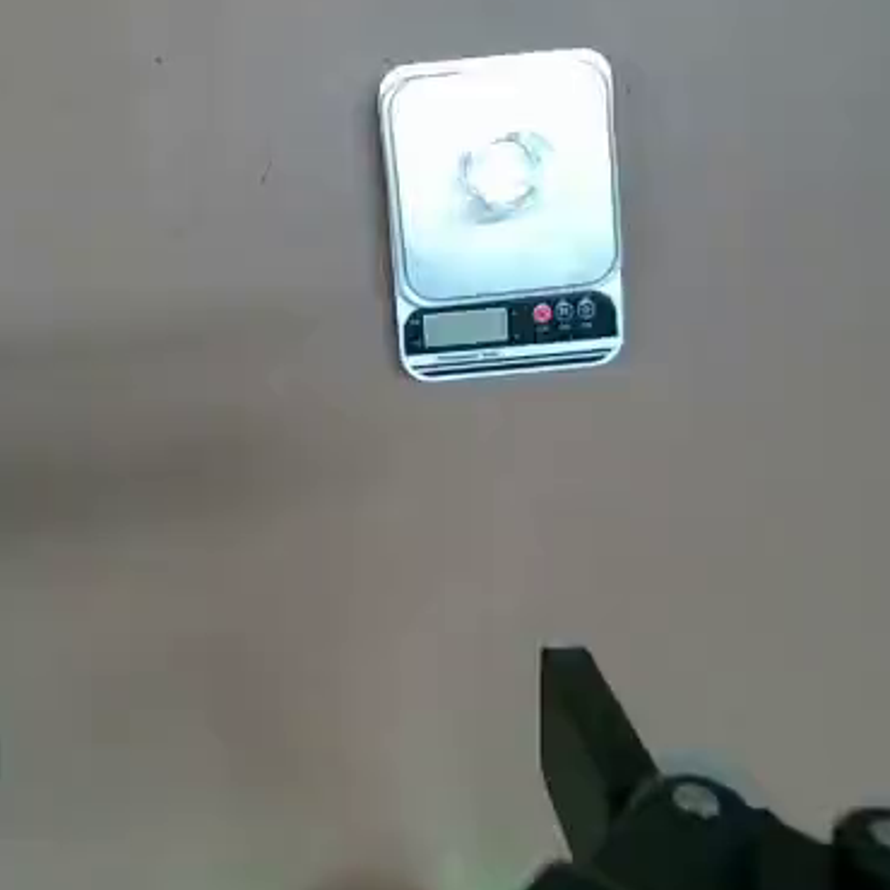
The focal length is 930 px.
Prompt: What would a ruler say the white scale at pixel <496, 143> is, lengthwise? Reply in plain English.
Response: I make the white scale at pixel <496, 143> about 200 millimeters.

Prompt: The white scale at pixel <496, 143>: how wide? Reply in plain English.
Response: Close to 142 millimeters.

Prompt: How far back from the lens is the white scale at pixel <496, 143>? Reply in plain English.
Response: 578 millimeters or so.

